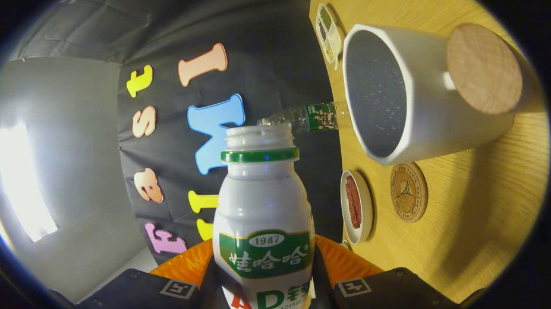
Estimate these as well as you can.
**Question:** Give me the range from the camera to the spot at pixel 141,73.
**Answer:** 91.9 cm

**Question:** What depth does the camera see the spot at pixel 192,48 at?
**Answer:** 81.2 cm

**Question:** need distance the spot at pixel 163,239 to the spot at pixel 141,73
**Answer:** 123.1 cm

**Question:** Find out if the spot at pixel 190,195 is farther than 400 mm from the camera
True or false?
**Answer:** True

